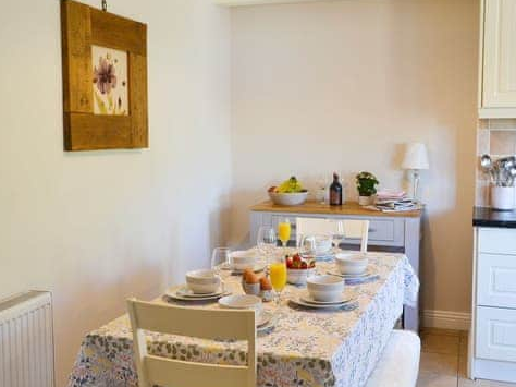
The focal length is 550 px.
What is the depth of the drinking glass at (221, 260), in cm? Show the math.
Opposite edges: (219, 246), (219, 271)
Actual size ≈ 9.6 cm
Size in pixels = 271 − 246 = 25 px
Distance from the camera = focal length × actual size ÷ size in pixels = 550 × 9.6 ÷ 25 = 211.2 cm
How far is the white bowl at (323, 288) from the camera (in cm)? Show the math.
Opposite edges: (306, 288), (344, 288)
Actual size ≈ 12.9 cm
Size in pixels = 344 − 306 = 38 px
Distance from the camera = focal length × actual size ÷ size in pixels = 550 × 12.9 ÷ 38 = 186.7 cm
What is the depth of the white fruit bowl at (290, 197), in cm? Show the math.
Opposite edges: (270, 198), (307, 197)
Actual size ≈ 24.8 cm
Size in pixels = √((307 − 270)² + (198 − 197)²) = 37 px
Distance from the camera = focal length × actual size ÷ size in pixels = 550 × 24.8 ÷ 37 = 368.6 cm
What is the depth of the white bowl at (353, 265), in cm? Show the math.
Opposite edges: (335, 263), (368, 263)
Actual size ≈ 13.0 cm
Size in pixels = 368 − 335 = 33 px
Distance from the camera = focal length × actual size ÷ size in pixels = 550 × 13.0 ÷ 33 = 216.7 cm
